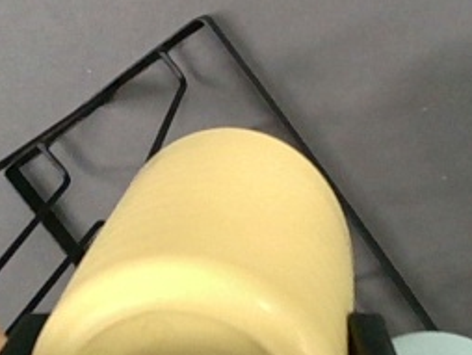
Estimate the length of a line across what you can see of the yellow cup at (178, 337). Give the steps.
Physical size ≈ 5.7 cm
Edge pixels: (39, 337), (346, 337)
Apparent size = 346 - 39 = 307 px
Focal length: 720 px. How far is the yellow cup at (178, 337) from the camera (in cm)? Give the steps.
Depth = focal length × physical size / apparent size = 720 × 5.7 / 307 = 13.4 cm
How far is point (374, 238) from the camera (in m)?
0.351
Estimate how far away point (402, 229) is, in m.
0.348
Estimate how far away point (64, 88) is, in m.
0.358
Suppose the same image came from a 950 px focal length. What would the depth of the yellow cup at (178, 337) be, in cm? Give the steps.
Depth = focal length × physical size / apparent size = 950 × 5.7 / 307 = 17.6 cm
